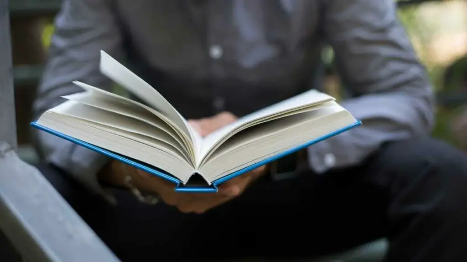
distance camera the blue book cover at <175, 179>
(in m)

0.567m or so.

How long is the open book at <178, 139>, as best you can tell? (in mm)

276mm, roughly.

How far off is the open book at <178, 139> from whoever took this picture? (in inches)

It's roughly 23.1in from the lens.

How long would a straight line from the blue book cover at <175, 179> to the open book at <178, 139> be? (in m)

About 0.038m apart.

